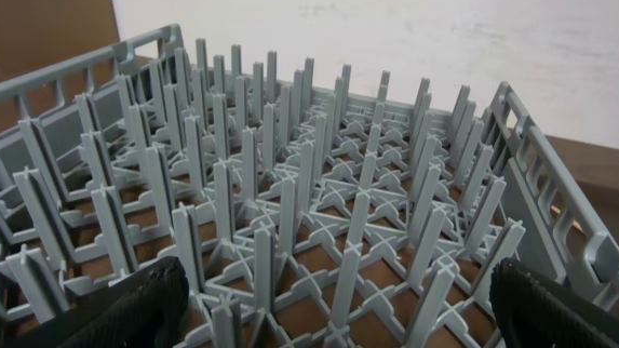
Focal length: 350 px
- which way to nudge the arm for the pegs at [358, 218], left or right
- Right.
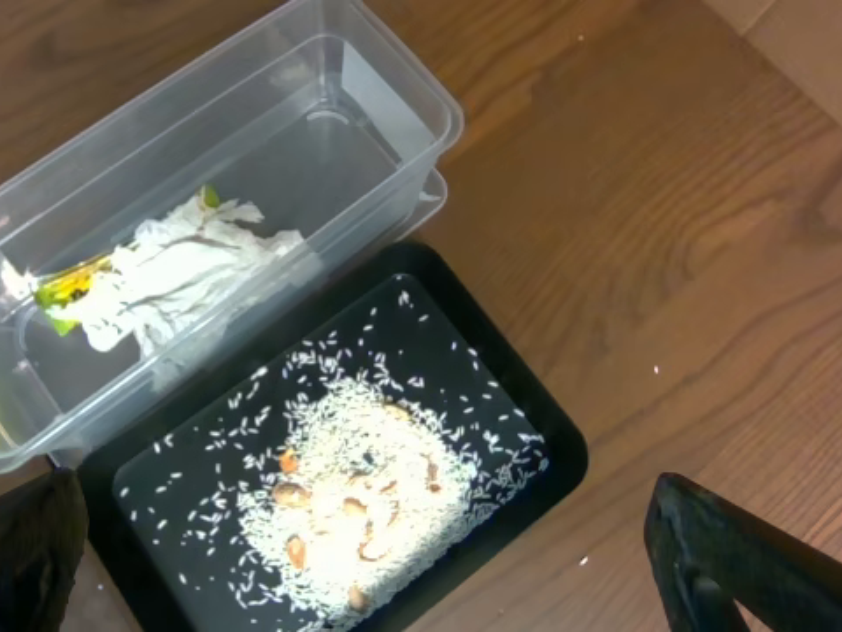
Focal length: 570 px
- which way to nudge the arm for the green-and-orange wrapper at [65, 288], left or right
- Left.
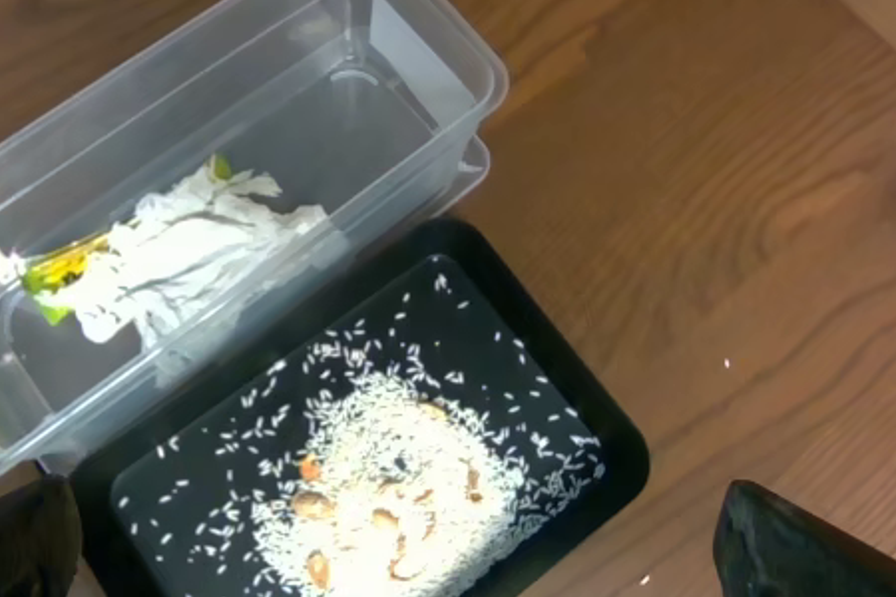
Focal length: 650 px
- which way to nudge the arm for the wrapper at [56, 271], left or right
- Left.
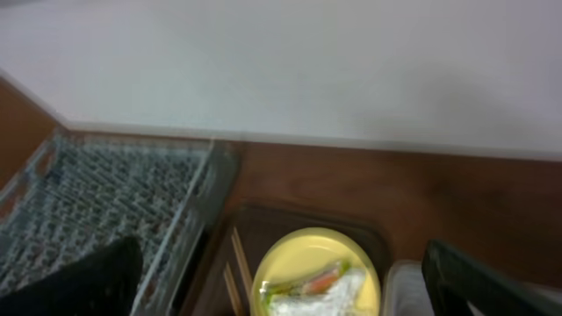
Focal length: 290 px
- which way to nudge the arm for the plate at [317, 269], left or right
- Right.
